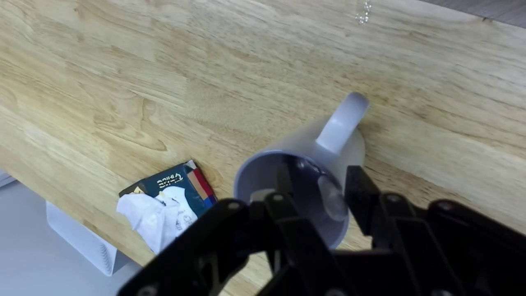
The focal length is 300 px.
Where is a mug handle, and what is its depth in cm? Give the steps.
Pixel: (344, 120)
Edge pixels: (326, 149), (360, 94)
Span in the image = sqrt((360 - 326)**2 + (149 - 94)**2) = 65 px
Physical span ~ 4.3 cm
Depth = focal length * physical span / span in the image = 300 * 4.3 / 65 = 19.8 cm
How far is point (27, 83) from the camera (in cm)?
52.0
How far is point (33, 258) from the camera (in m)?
1.101
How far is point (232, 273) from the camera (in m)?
0.119
